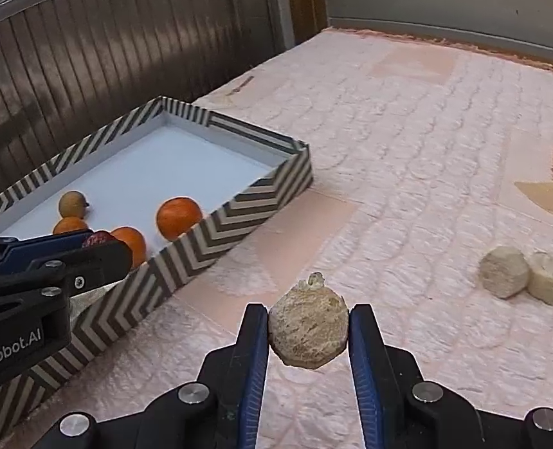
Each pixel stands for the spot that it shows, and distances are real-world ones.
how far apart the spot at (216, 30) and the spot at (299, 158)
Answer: 48.4 centimetres
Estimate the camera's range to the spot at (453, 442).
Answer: 6.0 centimetres
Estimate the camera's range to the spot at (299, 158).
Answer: 28.7 centimetres
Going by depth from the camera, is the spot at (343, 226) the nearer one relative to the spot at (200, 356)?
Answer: No
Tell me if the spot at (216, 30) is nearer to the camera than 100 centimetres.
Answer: Yes
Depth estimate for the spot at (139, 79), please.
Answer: 56.4 centimetres
